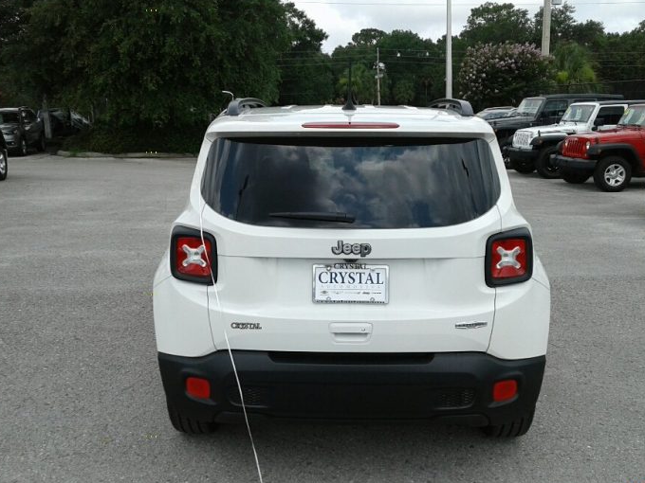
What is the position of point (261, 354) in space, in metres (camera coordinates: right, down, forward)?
(-0.27, 0.51, 3.26)

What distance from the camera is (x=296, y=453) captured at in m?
3.78

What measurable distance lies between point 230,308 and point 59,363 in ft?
7.72

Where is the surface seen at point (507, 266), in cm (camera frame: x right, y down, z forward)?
(85, 12, 333)

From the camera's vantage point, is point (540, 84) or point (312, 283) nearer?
point (312, 283)

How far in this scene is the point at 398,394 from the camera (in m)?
3.21

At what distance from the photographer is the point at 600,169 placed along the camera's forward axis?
15537 mm

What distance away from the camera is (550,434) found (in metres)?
3.97

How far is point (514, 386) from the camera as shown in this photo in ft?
11.0

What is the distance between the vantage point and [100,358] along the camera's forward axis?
5.17 m

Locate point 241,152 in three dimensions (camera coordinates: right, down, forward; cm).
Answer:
(-38, -42, 340)

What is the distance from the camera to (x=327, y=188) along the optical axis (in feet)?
10.9

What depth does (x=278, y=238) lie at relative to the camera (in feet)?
10.5

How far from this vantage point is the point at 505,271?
3324 millimetres

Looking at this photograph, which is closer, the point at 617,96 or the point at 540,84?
the point at 617,96

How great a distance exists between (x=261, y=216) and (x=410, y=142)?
775 millimetres

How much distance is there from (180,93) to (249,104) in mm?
22088

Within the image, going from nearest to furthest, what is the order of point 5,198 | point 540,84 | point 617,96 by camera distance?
1. point 5,198
2. point 617,96
3. point 540,84

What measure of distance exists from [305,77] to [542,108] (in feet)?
198

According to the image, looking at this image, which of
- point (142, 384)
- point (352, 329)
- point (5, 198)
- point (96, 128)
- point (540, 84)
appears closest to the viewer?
point (352, 329)

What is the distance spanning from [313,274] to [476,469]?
1330 mm

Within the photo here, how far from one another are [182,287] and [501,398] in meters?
1.55
